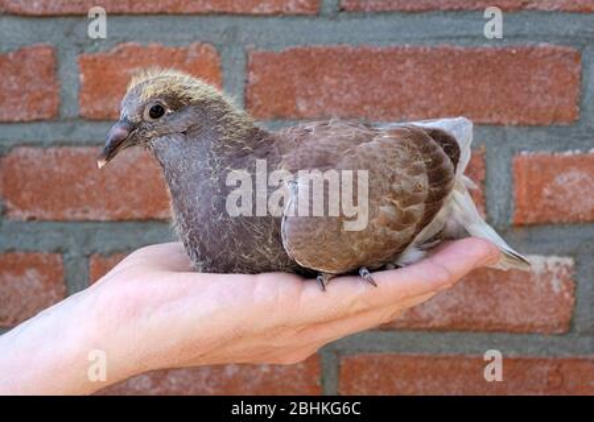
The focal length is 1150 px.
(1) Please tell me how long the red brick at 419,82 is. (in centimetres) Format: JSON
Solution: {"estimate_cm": 19.4}
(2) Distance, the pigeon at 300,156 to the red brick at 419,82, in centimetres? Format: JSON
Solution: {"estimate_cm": 11.7}
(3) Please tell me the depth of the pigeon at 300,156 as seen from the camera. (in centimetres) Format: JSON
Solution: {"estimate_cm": 60.1}
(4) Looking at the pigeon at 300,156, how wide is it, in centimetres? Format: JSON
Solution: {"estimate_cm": 8.0}
